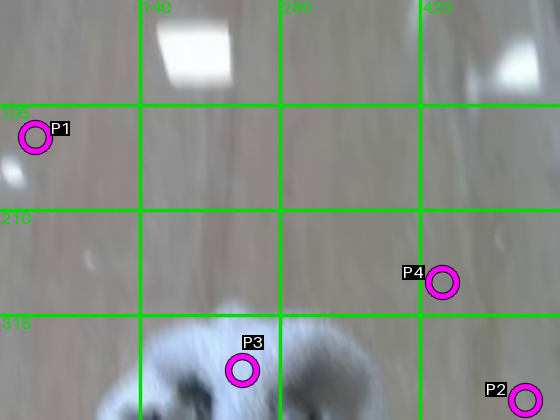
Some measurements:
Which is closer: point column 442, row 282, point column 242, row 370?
Point column 242, row 370.

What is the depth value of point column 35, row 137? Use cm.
43.7 cm.

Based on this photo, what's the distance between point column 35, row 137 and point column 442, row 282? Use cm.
33.4 cm.

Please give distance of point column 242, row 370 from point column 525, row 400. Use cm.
28.0 cm.

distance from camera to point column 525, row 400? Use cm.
38.8 cm.

